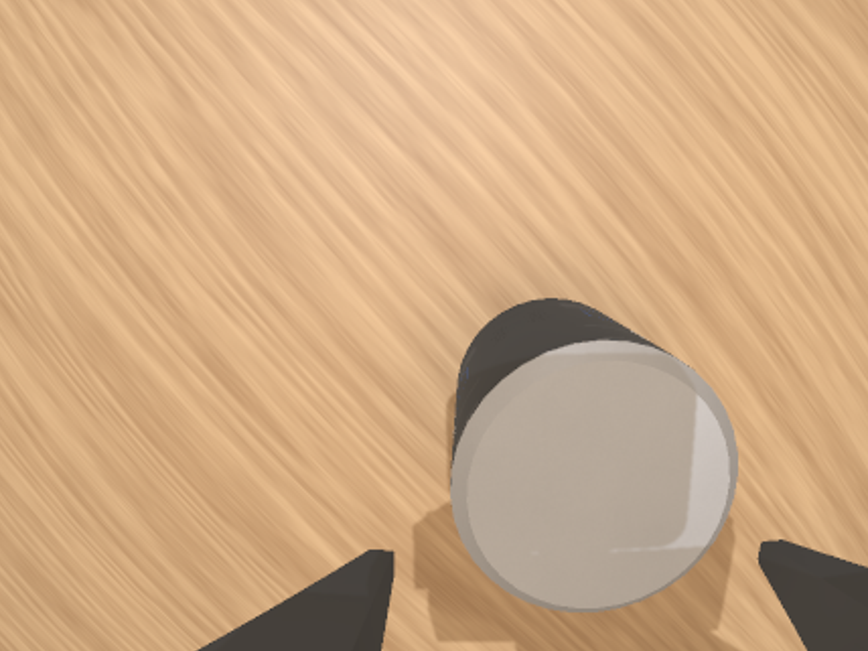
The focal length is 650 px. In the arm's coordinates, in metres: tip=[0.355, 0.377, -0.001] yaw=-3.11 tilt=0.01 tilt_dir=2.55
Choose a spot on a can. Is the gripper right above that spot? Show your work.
Can: at (585, 459)
Going straight down, the gripper lands at: (570, 519)
Error right in the image ≈ 0.003 m
Error up in the image ≈ 0.016 m
Image right, in the arm's axes = (cos(yaw), sin(yaw)) = (cos(-3.11), sin(-3.11)) = (-1.000, -0.032)
Image up, in the arm's axes = (-sin(yaw), cos(yaw)) = (0.032, -1.000)
Move = error right · image right + error up · image up = 0.003 · (-1.000, -0.032) + 0.016 · (0.032, -1.000) = (-0.002, -0.016) m
Goal = tip + move = (0.355, 0.377) + (-0.002, -0.016) = (0.353, 0.361) m
Length of the move = √((-0.002)² + (-0.016)²) = 0.016 m
Lined up (within 0.02 m)? 0.016 < 0.02, so yes
